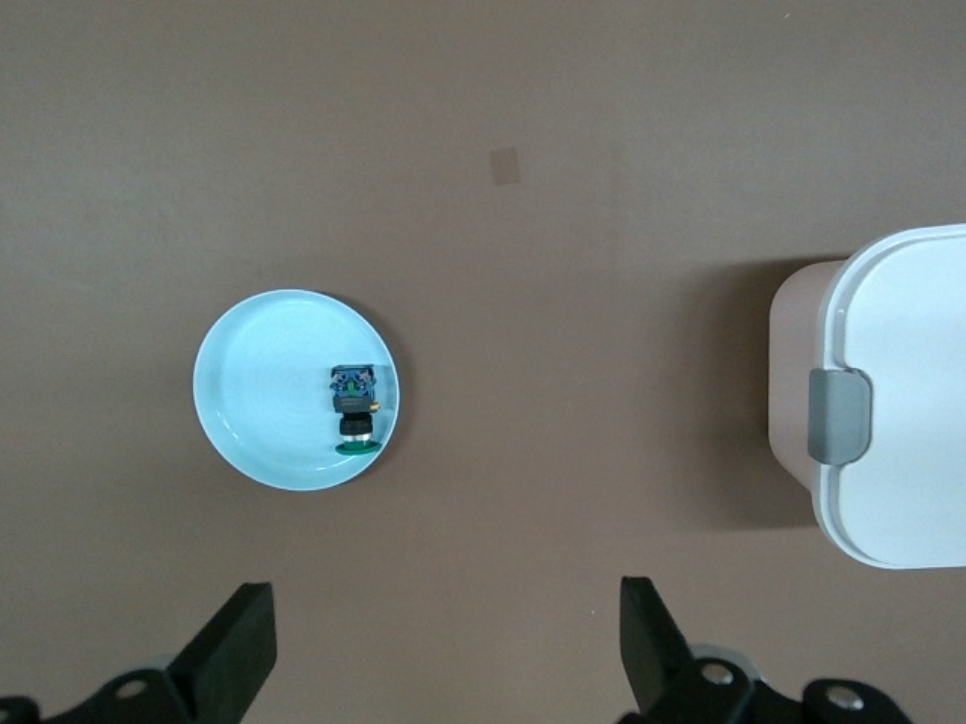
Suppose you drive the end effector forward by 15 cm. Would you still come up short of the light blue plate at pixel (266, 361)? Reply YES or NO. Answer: YES
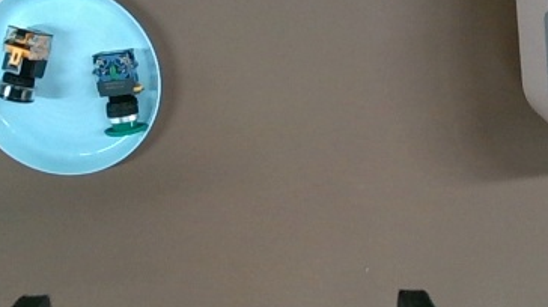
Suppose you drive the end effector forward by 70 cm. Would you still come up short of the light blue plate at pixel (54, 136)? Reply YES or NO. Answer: NO
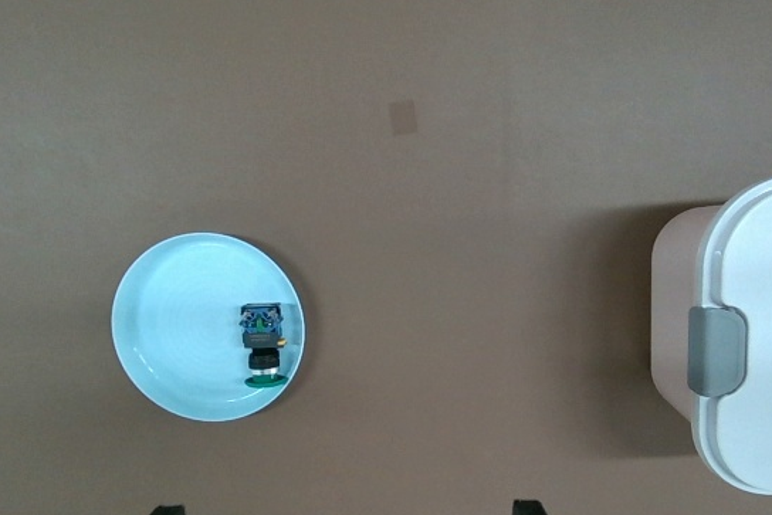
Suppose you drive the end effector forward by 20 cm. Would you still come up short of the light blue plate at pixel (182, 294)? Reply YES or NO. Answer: YES
